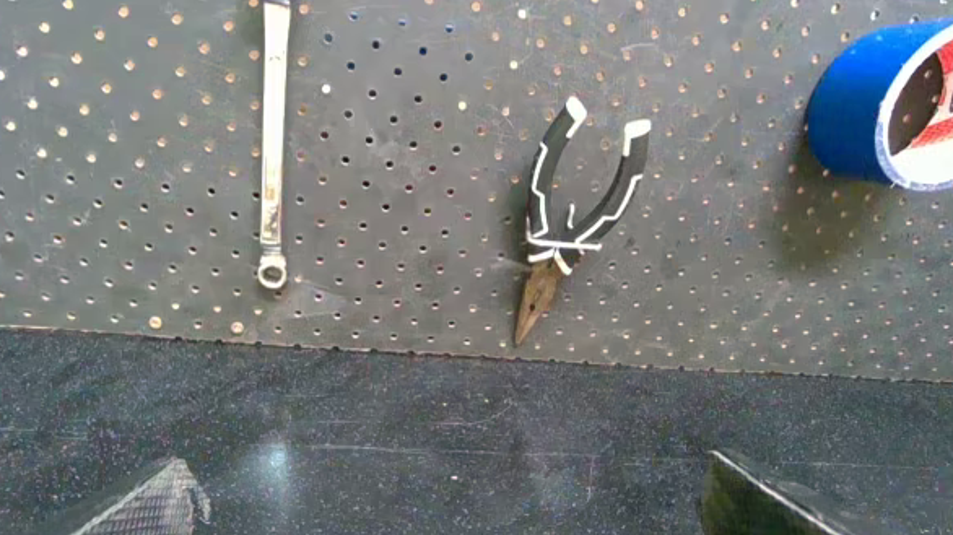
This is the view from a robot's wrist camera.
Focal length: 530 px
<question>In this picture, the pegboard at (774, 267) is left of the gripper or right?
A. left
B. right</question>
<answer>B</answer>
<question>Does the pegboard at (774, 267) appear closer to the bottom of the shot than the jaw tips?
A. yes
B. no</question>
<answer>B</answer>
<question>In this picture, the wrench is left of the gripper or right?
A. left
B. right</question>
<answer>A</answer>
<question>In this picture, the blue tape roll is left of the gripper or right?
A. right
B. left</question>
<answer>A</answer>
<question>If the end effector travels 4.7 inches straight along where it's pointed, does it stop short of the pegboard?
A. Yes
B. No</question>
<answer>A</answer>
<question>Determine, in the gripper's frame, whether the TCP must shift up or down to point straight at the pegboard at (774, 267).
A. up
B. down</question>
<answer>B</answer>
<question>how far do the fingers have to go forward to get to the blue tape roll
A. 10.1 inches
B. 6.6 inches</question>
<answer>A</answer>
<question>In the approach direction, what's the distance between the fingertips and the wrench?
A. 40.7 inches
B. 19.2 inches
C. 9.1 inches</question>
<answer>C</answer>
